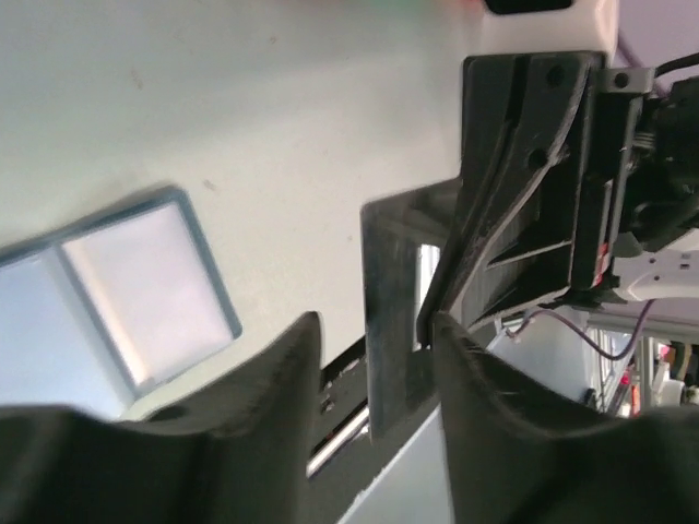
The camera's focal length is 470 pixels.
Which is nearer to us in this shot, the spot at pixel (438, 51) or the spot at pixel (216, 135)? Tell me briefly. The spot at pixel (216, 135) is the nearer one.
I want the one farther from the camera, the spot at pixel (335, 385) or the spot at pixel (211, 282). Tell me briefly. My answer is the spot at pixel (335, 385).
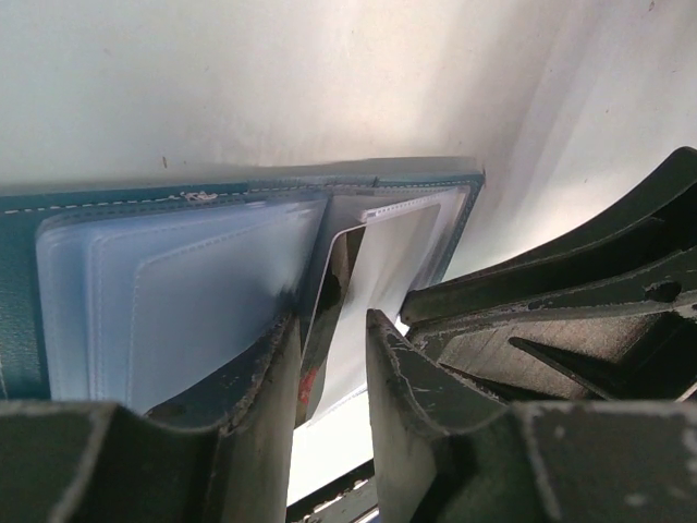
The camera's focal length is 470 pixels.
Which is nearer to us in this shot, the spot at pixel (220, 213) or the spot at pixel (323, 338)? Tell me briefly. The spot at pixel (220, 213) is the nearer one.
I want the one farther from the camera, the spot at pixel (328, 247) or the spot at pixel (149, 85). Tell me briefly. My answer is the spot at pixel (328, 247).
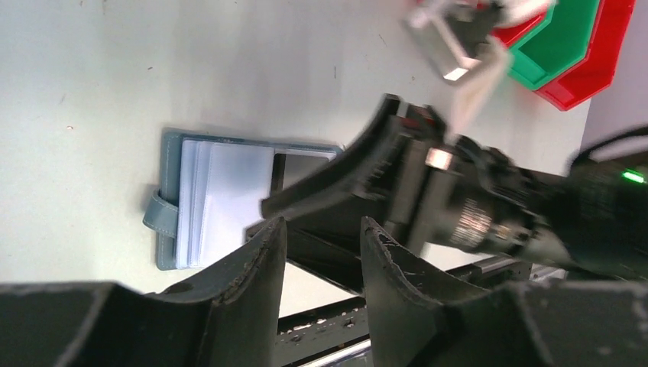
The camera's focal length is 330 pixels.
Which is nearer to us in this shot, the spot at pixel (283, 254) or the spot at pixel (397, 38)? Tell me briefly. The spot at pixel (283, 254) is the nearer one.
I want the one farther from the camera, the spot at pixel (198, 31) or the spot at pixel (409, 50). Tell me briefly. My answer is the spot at pixel (409, 50).
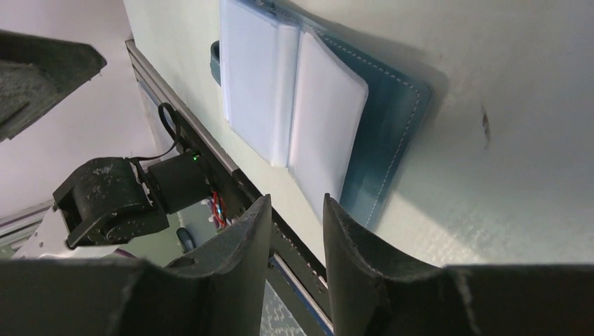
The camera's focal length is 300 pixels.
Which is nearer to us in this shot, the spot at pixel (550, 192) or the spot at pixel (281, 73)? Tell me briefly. The spot at pixel (550, 192) is the nearer one.
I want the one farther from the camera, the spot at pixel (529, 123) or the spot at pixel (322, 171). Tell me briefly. My answer is the spot at pixel (322, 171).
